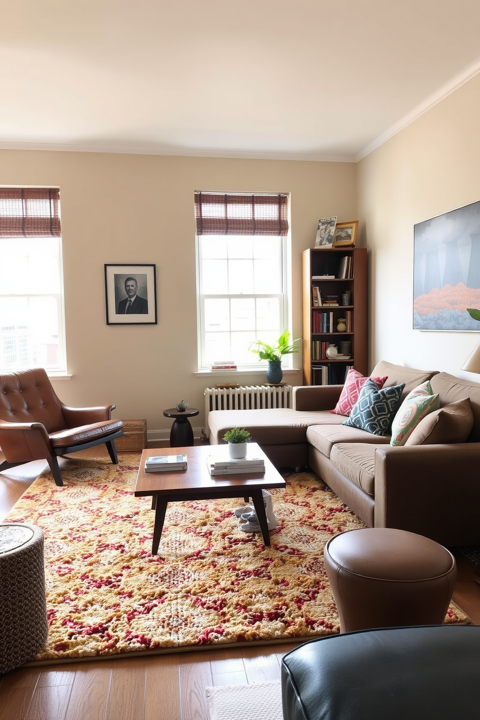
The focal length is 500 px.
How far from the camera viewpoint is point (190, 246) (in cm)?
525

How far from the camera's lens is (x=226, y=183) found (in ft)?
17.3

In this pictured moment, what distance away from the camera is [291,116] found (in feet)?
14.2

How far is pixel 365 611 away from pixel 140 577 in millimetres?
1186

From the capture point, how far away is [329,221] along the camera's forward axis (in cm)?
524

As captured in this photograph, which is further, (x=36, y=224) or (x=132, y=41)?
(x=36, y=224)

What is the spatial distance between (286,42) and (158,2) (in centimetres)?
85

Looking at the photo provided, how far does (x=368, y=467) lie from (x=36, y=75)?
345cm

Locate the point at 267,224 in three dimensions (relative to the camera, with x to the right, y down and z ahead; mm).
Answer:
(297, -1473, 5410)

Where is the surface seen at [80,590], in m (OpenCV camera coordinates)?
(-0.74, 1.07, 2.32)

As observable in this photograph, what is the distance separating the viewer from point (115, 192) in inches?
200

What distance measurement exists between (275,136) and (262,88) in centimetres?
108

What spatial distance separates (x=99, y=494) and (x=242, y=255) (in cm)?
300

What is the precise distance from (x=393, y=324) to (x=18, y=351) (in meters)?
3.77

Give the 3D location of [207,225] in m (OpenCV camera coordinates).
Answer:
(-0.35, -1.43, 5.30)

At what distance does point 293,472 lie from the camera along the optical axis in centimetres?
412

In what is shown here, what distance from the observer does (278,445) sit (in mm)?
3975

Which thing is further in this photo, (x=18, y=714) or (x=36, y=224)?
(x=36, y=224)

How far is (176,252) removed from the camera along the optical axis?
5.22m

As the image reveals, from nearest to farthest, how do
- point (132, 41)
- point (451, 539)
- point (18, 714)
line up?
point (18, 714) → point (451, 539) → point (132, 41)

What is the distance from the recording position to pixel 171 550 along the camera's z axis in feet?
8.87

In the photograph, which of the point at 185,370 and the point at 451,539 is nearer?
the point at 451,539

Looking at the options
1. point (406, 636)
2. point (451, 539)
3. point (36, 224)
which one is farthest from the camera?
point (36, 224)
